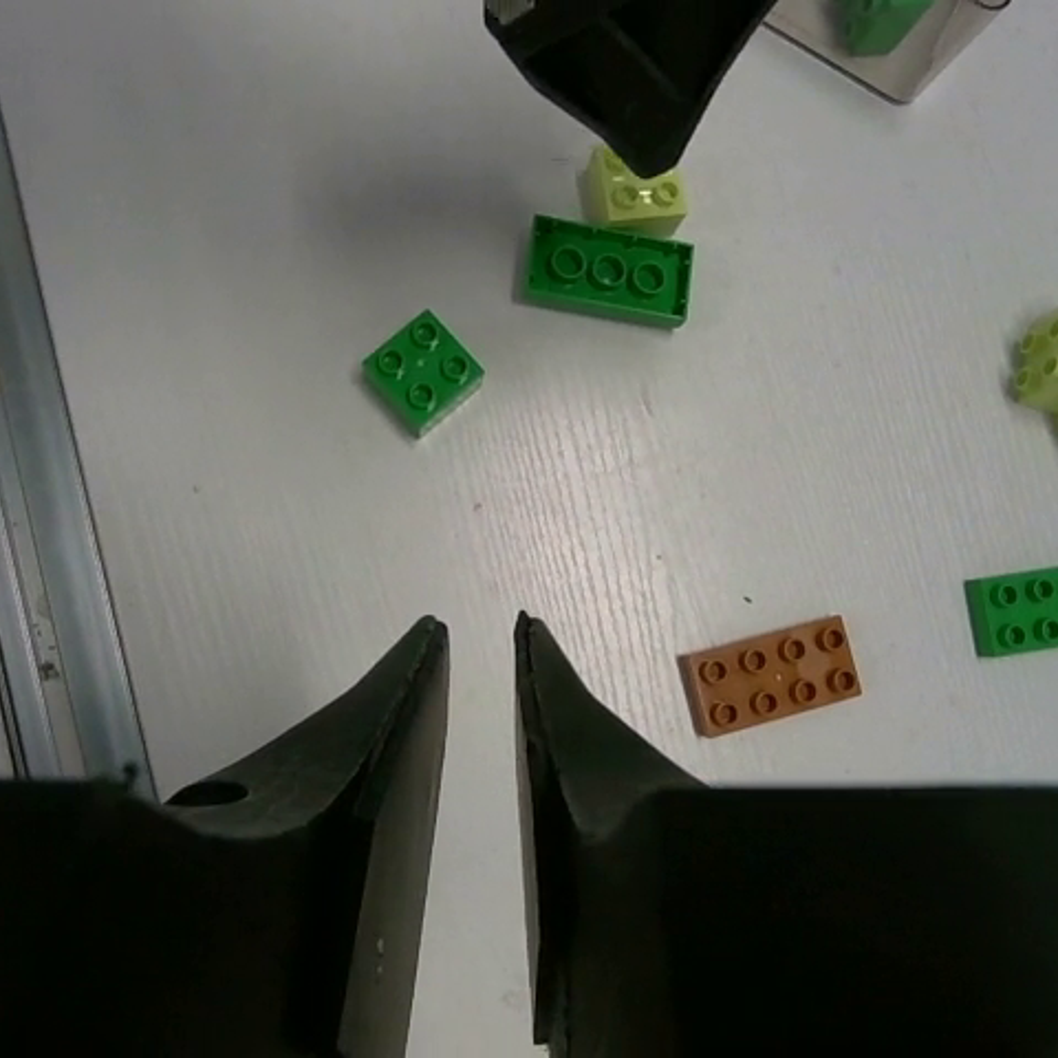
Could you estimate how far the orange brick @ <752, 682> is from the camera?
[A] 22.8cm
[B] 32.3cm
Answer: [B] 32.3cm
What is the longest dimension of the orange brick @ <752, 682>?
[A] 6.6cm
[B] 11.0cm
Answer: [A] 6.6cm
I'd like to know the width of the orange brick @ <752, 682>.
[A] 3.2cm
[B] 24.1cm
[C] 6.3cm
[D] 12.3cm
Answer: [A] 3.2cm
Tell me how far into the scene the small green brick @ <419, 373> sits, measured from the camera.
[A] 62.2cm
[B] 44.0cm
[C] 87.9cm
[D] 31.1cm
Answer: [D] 31.1cm
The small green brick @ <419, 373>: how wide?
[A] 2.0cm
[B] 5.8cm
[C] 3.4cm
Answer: [C] 3.4cm
